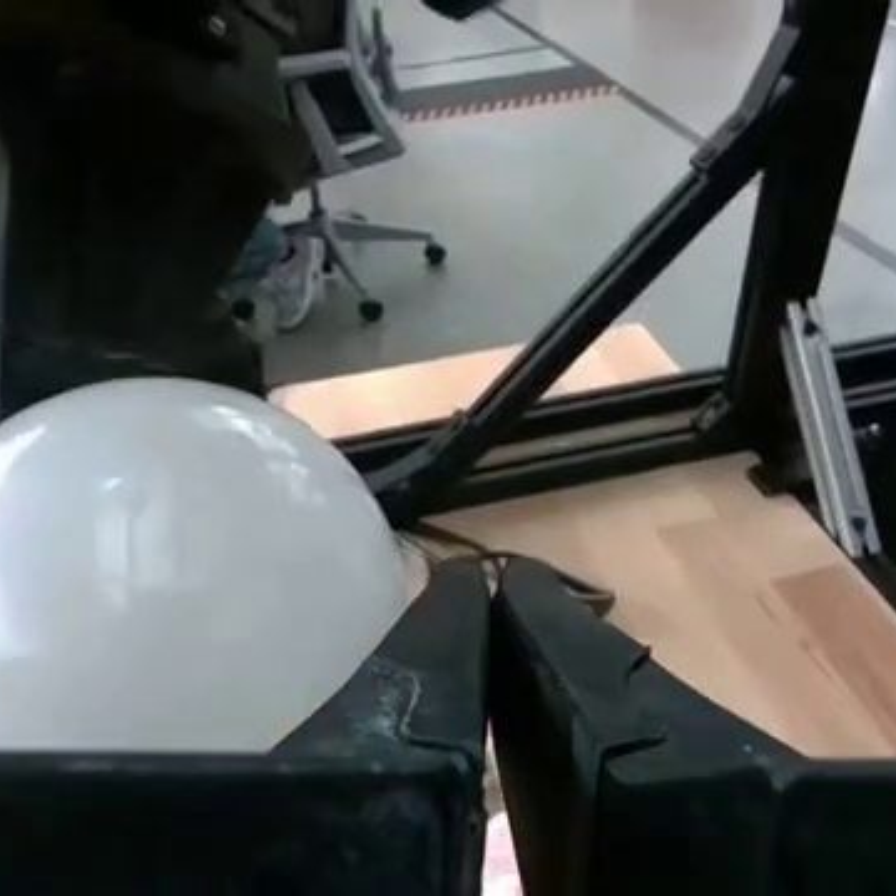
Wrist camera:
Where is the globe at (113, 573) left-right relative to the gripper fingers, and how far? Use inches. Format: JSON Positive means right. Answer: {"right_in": -1.8}
